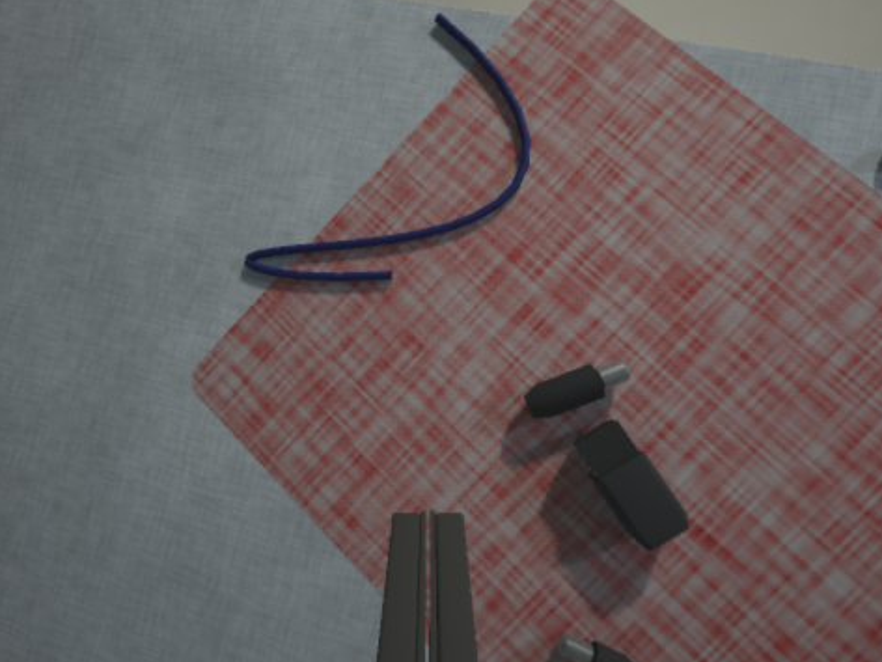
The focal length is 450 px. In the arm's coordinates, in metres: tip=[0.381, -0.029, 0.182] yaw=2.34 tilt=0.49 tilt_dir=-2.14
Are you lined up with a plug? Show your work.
Plug: at (575, 388)
Where the gripper would land: (455, 468)
Gap right in the picture ≈ 0.053 m
Gap up in the picture ≈ 0.038 m
Picture right, in the arm's axes = (cos(yaw), sin(yaw)) = (cos(2.34), sin(2.34)) = (-0.696, 0.718)
Picture up, in the arm's axes = (-sin(yaw), cos(yaw)) = (-0.718, -0.696)
Move = gap right * picture right + gap up * picture up = 0.053 * (-0.696, 0.718) + 0.038 * (-0.718, -0.696) = (-0.064, 0.012) m
Goal = tip + move = (0.381, -0.029) + (-0.064, 0.012) = (0.317, -0.017) m
Distance to move = sqrt((-0.064)^2 + 0.012^2) = 0.065 m
Lined up (within 0.02 m)? 0.065 >= 0.02, so no
